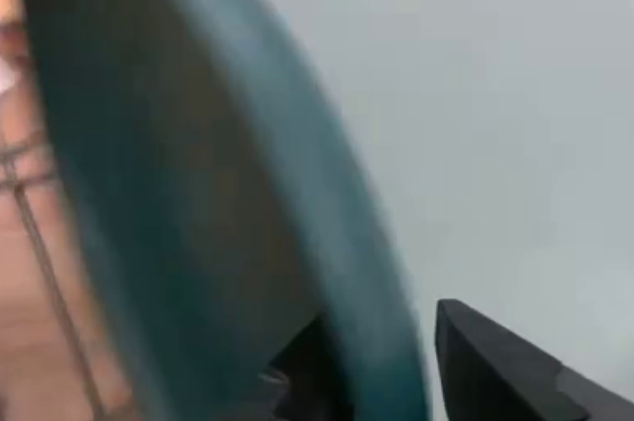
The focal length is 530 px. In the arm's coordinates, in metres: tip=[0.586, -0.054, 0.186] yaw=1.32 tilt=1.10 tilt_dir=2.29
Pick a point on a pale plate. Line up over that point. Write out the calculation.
Pale plate: pixel (603, 129)
Spot straight below the gripper: (50, 411)
Offset right in the image: about 0.061 m
Offset up in the image: about 0.067 m
Image right, in the arm's axes = (cos(yaw), sin(yaw)) = (cos(1.32), sin(1.32)) = (0.248, 0.969)
Image up, in the arm's axes = (-sin(yaw), cos(yaw)) = (-0.969, 0.248)
Move = offset right * image right + offset up * image up = 0.061 * (0.248, 0.969) + 0.067 * (-0.969, 0.248) = (-0.050, 0.076) m
New position = tip + move = (0.586, -0.054) + (-0.050, 0.076) = (0.536, 0.022) m
Length of the move = sqrt((-0.050)^2 + 0.076^2) = 0.091 m
Already lined up (within 0.02 m)? 0.091 >= 0.02, so no
